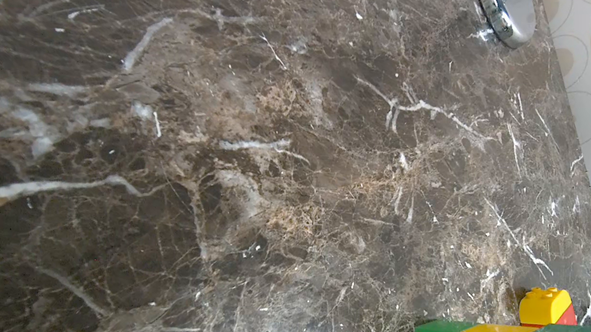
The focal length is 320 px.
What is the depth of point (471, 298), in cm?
30.5
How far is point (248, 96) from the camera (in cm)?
19.9
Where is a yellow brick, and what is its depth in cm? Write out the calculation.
Location: (544, 303)
Opposite edges: (519, 306), (568, 306)
Apparent span = 568 - 519 = 49 px
True span: about 5.0 cm
Distance = focal length * true span / apparent span = 320 * 5.0 / 49 = 32.7 cm
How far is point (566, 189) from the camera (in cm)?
51.4
